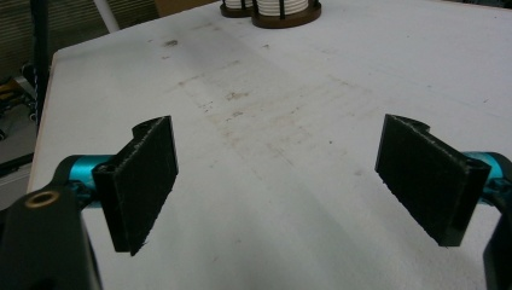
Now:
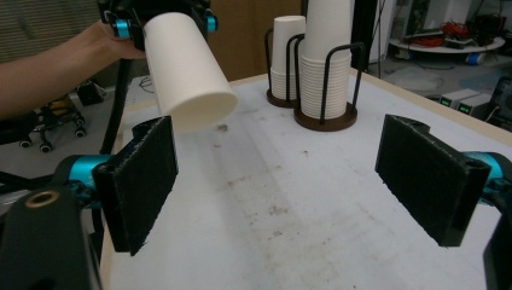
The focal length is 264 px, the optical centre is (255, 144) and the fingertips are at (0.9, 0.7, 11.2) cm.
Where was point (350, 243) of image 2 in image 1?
[322, 107]
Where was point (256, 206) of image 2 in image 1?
[212, 96]
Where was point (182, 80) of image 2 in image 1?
out of view
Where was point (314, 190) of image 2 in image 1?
[278, 73]
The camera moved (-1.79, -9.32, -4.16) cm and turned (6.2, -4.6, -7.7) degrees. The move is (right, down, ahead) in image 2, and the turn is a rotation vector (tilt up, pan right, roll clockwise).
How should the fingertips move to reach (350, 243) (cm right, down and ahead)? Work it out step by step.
Match in image 1: (322, 107)
Lens distortion: small
Corrected for the turn = (322, 107) rotated by (-6.2, 4.6, 7.7) degrees = (347, 146)
Parallax in y = 146 − 243 = -97 px
Pixels from centre = 146 − 144 = 2 px
Depth = (focal length × move down − pixels from centre × move ahead) ÷ parallax = (264 × (-9.32) − 2 × (-4.16)) ÷ (-97) = (-2460.48 − (-8.32)) ÷ (-97) = -2452.16 ÷ (-97) = 25.3 cm
Right of the camera = (x − centre x) × depth ÷ focal length = (350 − 255) × 25.3 ÷ 264 = 9.1 cm
Down from the camera = (y − centre y) × depth ÷ focal length = (243 − 144) × 25.3 ÷ 264 = 9.5 cm
Offset = (right, down, depth) − fingertips = (9.1, 9.5, 25.3) − (0.9, 0.7, 11.2) = (8.2, 8.8, 14.1) cm
Is that point where the fingertips would close? no
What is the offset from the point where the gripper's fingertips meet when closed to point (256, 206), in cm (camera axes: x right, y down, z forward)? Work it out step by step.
Match in image 1: (212, 96)
Lens distortion: small
Corrected for the turn = (212, 96) rotated by (-6.2, 4.6, 7.7) degrees = (239, 122)
Parallax in y = 122 − 206 = -84 px
Pixels from centre = 122 − 144 = -22 px
Depth = (focal length × move down − pixels from centre × move ahead) ÷ parallax = (264 × (-9.32) − (-22) × (-4.16)) ÷ (-84) = (-2460.48 − 91.52) ÷ (-84) = -2552 ÷ (-84) = 30.4 cm
Right of the camera = (x − centre x) × depth ÷ focal length = (256 − 255) × 30.4 ÷ 264 = 0.1 cm
Down from the camera = (y − centre y) × depth ÷ focal length = (206 − 144) × 30.4 ÷ 264 = 7.1 cm
Offset = (right, down, depth) − fingertips = (0.1, 7.1, 30.4) − (0.9, 0.7, 11.2) = (-0.8, 6.4, 19.2) cm
Is that point where the fingertips would close? no
